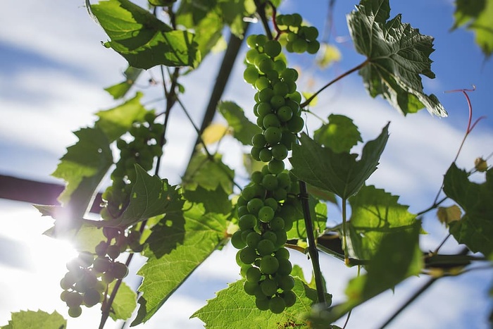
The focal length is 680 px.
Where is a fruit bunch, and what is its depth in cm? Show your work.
Location: (271, 179)
Edges: (263, 310), (273, 41)
Size in the image = √((273 − 263)² + (310 − 41)²) = 269 px
Actual size ≈ 23.9 cm
Distance = focal length × actual size ÷ size in the image = 680 × 23.9 ÷ 269 = 60.4 cm
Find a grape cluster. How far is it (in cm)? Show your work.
Location: (266, 238)
Edges: (266, 165), (267, 308)
Size in the image = √((267 − 266)² + (308 − 165)²) = 143 px
Actual size ≈ 12.3 cm
Distance = focal length × actual size ÷ size in the image = 680 × 12.3 ÷ 143 = 58.5 cm
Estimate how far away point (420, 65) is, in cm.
63.6
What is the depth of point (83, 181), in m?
0.844
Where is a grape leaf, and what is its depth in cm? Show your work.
Location: (177, 254)
Edges: (132, 325), (207, 213)
Size in the image = √((207 − 132)² + (325 − 213)²) = 135 px
Actual size ≈ 14.0 cm
Distance = focal length × actual size ÷ size in the image = 680 × 14.0 ÷ 135 = 70.5 cm
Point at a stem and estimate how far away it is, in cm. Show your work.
Location: (312, 242)
Edges: (301, 180), (323, 303)
Size in the image = √((323 − 301)² + (303 − 180)²) = 125 px
Actual size ≈ 10.9 cm
Distance = focal length × actual size ÷ size in the image = 680 × 10.9 ÷ 125 = 59.3 cm
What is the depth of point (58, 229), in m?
0.653
